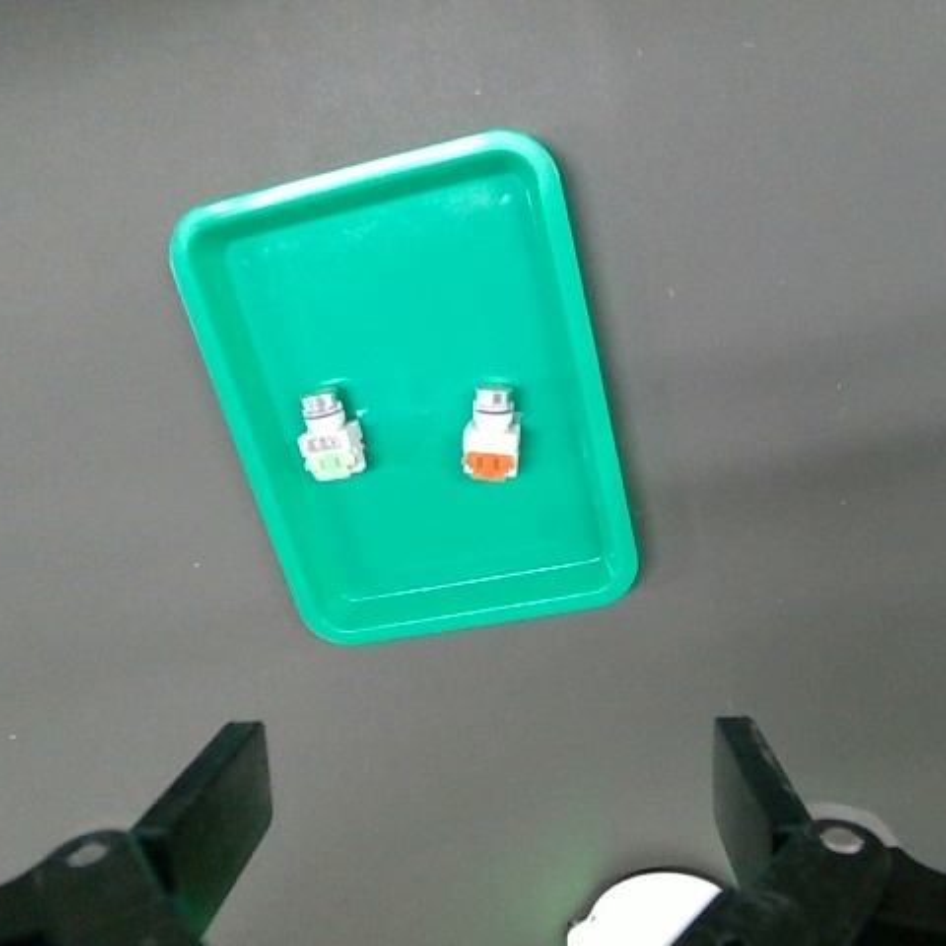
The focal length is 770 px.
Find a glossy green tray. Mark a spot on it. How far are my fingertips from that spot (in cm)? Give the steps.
Where the fingertips would meet: pixel (494, 770), depth ~ 16.4 cm
Glossy green tray: pixel (406, 280), depth ~ 52.0 cm
Forward = object depth - fingertip depth = 52.0 - 16.4 = 35.6 cm
Right of the fingertips ~ -8.2 cm
Down from the fingertips ~ -19.9 cm
Straight-line distance = sqrt(forward**2 + right**2 + down**2) = sqrt(35.6**2 + (-8.2)**2 + (-19.9)**2) = 41.6 cm
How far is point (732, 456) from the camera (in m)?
0.545
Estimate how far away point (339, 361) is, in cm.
54.3
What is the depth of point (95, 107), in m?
0.497
